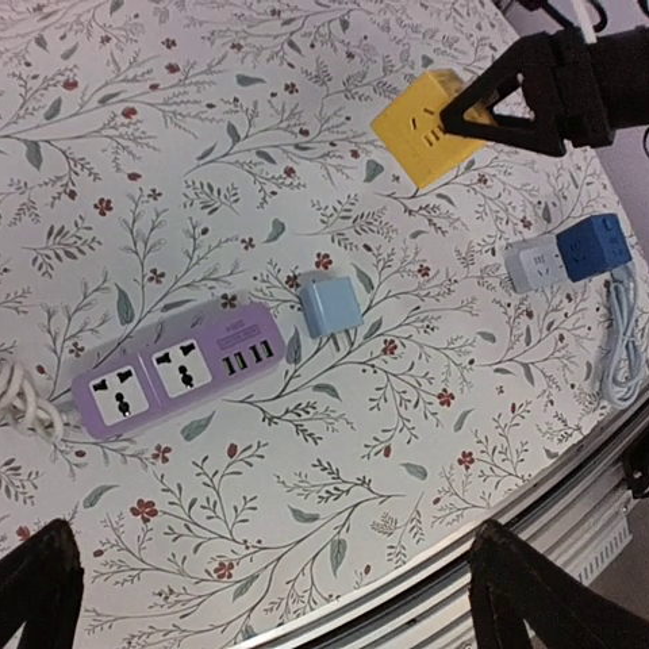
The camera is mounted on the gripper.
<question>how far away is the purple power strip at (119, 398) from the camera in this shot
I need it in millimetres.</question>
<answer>about 307mm</answer>
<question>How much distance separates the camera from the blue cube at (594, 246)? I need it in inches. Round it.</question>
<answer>about 16in</answer>
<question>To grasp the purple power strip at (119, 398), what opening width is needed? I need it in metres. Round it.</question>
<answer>about 0.05m</answer>
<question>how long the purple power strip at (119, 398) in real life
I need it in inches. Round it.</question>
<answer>about 6in</answer>
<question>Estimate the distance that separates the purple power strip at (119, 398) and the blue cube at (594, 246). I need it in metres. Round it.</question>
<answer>about 0.48m</answer>
